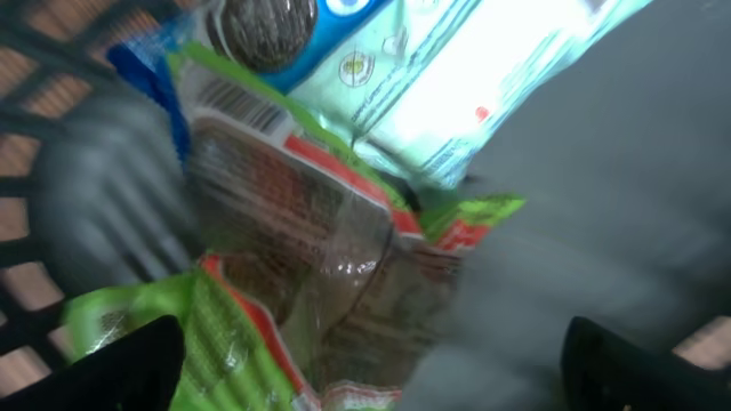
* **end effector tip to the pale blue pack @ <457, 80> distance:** 93 millimeters
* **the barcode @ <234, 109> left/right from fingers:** left by 43 millimeters
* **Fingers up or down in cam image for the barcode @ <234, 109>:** up
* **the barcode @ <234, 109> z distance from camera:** 123 millimeters
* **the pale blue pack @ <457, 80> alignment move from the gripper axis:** right by 33 millimeters, up by 55 millimeters
